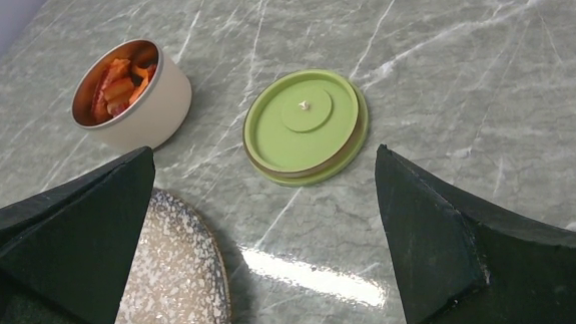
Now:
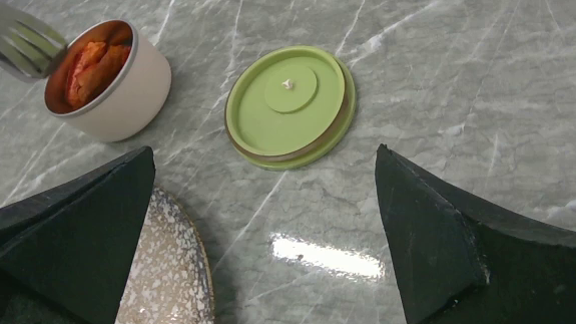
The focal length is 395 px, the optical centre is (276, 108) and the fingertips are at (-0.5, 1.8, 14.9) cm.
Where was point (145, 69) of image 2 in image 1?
[169, 87]
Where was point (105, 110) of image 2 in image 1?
[128, 124]
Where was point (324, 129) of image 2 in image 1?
[337, 149]
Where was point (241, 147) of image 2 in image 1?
[258, 163]
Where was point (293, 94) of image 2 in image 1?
[308, 115]
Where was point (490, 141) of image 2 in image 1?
[495, 165]
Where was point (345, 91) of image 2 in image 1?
[358, 113]
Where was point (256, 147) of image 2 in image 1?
[273, 164]
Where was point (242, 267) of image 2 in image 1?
[257, 277]
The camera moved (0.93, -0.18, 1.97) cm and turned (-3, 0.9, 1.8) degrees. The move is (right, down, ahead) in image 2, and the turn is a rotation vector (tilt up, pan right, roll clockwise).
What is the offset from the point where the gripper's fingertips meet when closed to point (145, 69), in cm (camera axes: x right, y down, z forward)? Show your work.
Same point in image 1: (169, 87)
Lens distortion: small
Without the rotation = (169, 87) rotated by (3, -0.9, -1.8) degrees = (161, 70)
Shift in x = 161 − 145 = 16 px
Pixels from centre = 161 − 276 = -115 px
Depth = (focal length × move right − pixels from centre × move ahead) / shift = (395 × 0.93 − (-115) × 1.97) / 16 = (367.35 − (-226.55)) / 16 = 593.9 / 16 = 37.1 cm
Right of the camera = (x − centre x) × depth / focal length = (145 − 276) × 37.1 / 395 = -12.3 cm
Down from the camera = (y − centre y) × depth / focal length = (69 − 108) × 37.1 / 395 = -3.7 cm
Offset = (right, down, depth) − fingertips = (-12.3, -3.7, 37.1) − (-0.5, 1.8, 14.9) = (-11.8, -5.5, 22.2) cm
If I closed now, would that point be between the fingertips? no
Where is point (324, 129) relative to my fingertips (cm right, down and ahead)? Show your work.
Same point in image 1: (337, 149)
Lens distortion: small
Without the rotation = (337, 149) rotated by (3, -0.9, -1.8) degrees = (331, 126)
Shift in x = 331 − 324 = 7 px, too small to triangulate
Estimated depth ≈ 29.1 cm
Right of the camera = (x − centre x) × depth / focal length = (324 − 276) × 29.1 / 395 = 3.5 cm
Down from the camera = (y − centre y) × depth / focal length = (129 − 108) × 29.1 / 395 = 1.5 cm
Offset = (right, down, depth) − fingertips = (3.5, 1.5, 29.1) − (-0.5, 1.8, 14.9) = (4.0, -0.3, 14.2) cm
If I closed now, would that point be between the fingertips? no
